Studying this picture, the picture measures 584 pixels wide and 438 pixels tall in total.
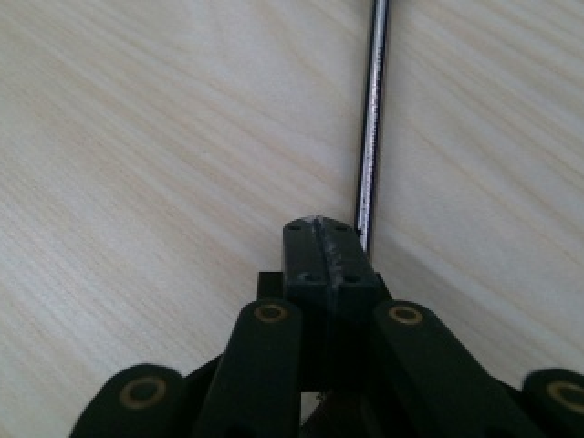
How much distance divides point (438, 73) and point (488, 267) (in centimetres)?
6.2

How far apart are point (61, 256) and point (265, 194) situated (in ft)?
0.220

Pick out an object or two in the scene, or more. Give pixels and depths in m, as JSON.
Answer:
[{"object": "thin steel shaft", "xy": [373, 117], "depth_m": 0.123}]

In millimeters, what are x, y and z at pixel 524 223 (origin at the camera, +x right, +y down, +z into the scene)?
(69, 1, 120)

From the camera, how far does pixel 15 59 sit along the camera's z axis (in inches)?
5.21

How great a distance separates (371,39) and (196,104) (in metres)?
0.060

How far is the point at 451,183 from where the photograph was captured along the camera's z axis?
122 mm

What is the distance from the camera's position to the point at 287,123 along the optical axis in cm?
12.6

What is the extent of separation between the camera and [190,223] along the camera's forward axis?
0.399 ft

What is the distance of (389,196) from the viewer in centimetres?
12.2

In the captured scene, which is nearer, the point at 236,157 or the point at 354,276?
the point at 354,276

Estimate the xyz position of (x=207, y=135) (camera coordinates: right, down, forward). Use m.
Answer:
(-0.027, -0.027, 0.126)

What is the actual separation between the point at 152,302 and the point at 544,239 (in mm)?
118

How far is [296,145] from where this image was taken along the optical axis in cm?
12.5

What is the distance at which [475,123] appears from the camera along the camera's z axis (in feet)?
0.409

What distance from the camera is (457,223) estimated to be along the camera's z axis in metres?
0.120

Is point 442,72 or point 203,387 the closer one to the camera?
point 203,387
